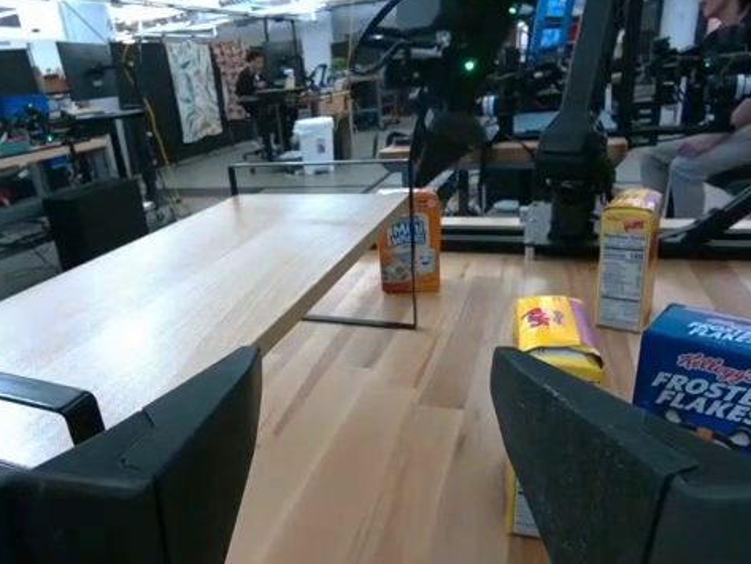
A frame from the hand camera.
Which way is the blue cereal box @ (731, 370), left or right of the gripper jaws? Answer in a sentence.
With respect to the fingers, the blue cereal box @ (731, 370) is located on the right.

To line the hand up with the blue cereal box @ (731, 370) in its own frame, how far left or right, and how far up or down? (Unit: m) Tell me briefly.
It's 0.182 m right and 0.070 m down.

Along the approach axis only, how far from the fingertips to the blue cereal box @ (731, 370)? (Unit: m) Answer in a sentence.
The blue cereal box @ (731, 370) lies ahead of the gripper tips, along the gripper axis, by 0.123 m.

